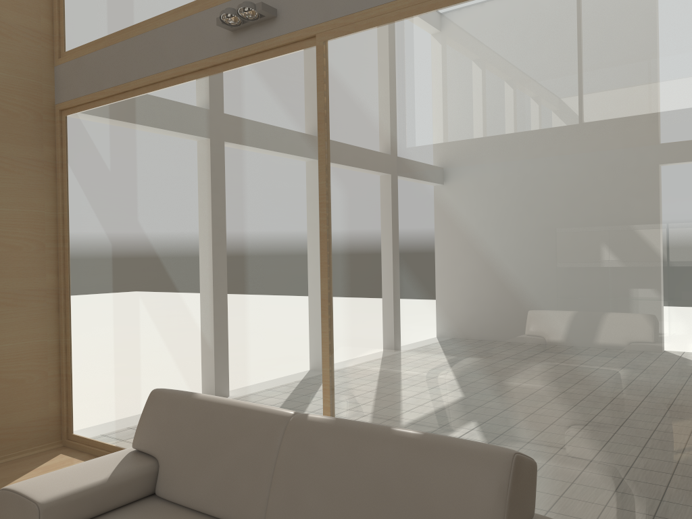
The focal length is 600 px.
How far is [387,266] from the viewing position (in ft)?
9.78

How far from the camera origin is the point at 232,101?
3.63 meters

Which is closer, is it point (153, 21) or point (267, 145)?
point (267, 145)

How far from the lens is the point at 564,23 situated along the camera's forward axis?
8.11 feet

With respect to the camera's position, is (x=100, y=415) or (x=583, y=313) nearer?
(x=583, y=313)

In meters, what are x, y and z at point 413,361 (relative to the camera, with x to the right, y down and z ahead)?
(0.33, 0.50, 2.90)

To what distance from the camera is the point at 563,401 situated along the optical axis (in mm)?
2493

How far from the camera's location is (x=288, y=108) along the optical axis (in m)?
3.37

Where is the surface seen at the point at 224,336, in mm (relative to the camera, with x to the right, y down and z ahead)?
(-749, 473, 3698)

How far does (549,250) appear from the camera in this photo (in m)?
2.52

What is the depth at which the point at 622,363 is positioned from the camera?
236 cm

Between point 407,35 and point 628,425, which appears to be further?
point 407,35

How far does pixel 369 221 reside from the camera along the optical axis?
3.04 m

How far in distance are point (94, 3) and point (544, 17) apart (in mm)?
3447

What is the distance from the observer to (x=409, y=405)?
292cm

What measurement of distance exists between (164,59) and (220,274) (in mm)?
1494

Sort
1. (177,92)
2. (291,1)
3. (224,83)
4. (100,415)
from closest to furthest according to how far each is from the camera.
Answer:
(291,1) → (224,83) → (177,92) → (100,415)

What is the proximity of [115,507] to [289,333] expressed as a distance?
1.27m

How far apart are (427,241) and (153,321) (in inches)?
85.5

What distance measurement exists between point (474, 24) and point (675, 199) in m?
1.16

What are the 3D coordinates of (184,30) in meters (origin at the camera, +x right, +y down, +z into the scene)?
(-1.03, -1.47, 3.84)

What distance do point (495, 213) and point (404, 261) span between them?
0.51 m

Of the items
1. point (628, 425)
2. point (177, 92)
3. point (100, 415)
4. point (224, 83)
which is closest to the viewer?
point (628, 425)
